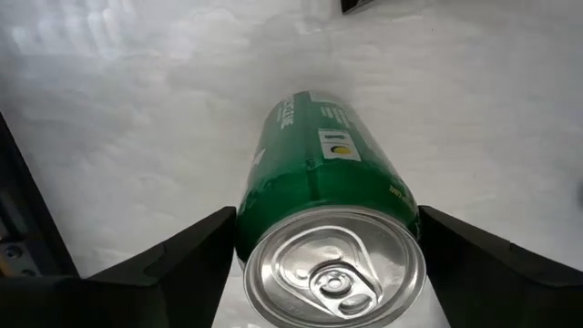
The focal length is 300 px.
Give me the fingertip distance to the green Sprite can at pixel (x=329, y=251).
0.029 metres
